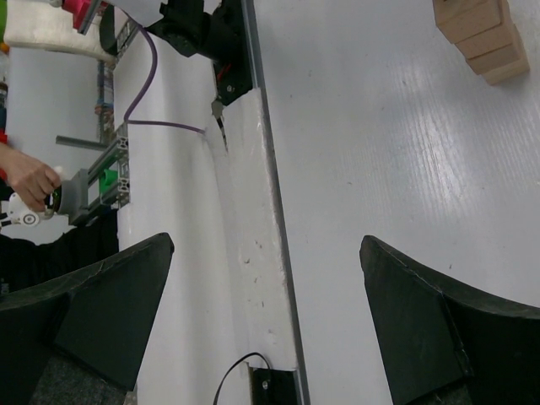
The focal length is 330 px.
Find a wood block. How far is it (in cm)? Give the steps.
Pixel: (460, 18)
Edges: (435, 21), (500, 21)
Span in the image = 500 - 435 = 65 px
Actual span ~ 4.0 cm
Depth = focal length * actual span / span in the image = 330 * 4.0 / 65 = 20.3 cm
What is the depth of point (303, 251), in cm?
42.4
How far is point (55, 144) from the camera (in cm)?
206.8
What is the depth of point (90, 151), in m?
2.187
